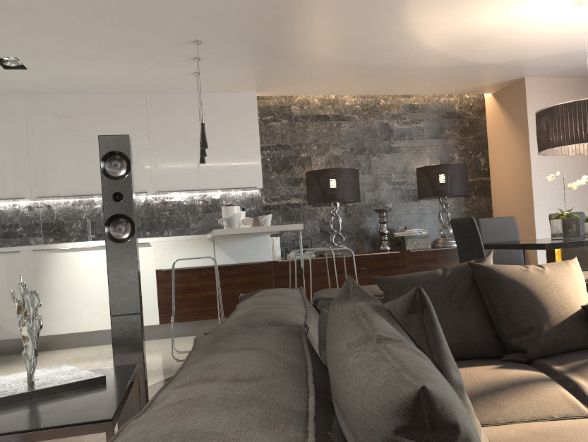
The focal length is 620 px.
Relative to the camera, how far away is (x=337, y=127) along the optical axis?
7.30 metres

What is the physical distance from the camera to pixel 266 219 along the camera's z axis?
5003 millimetres

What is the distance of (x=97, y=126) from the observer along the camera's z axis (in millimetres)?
6535

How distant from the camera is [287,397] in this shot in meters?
0.87

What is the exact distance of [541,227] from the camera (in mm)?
6628

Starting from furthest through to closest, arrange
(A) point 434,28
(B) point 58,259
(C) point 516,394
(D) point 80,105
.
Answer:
(D) point 80,105 > (B) point 58,259 > (A) point 434,28 > (C) point 516,394

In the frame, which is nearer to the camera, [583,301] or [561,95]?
[583,301]

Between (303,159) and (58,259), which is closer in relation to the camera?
(58,259)

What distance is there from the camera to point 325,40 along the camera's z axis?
513 cm

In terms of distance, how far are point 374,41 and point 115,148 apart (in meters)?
3.60

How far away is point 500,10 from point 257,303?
3504mm

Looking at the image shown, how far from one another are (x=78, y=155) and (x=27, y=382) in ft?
17.0

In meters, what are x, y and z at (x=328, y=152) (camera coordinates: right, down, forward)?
(0.41, -0.80, 7.26)

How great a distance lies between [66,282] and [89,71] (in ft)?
6.44

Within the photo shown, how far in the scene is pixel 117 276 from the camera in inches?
81.0

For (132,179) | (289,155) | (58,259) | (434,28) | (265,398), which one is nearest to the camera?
(265,398)

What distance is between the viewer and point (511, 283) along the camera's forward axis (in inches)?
84.7

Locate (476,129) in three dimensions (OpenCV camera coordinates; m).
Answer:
(2.28, -1.14, 7.58)

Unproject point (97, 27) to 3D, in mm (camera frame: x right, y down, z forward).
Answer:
(-1391, -1382, 4625)

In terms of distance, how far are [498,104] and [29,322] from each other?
6634 mm

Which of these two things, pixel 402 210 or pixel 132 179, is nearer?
pixel 132 179

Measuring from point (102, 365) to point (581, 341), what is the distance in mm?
3990

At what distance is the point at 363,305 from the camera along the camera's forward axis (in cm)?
105
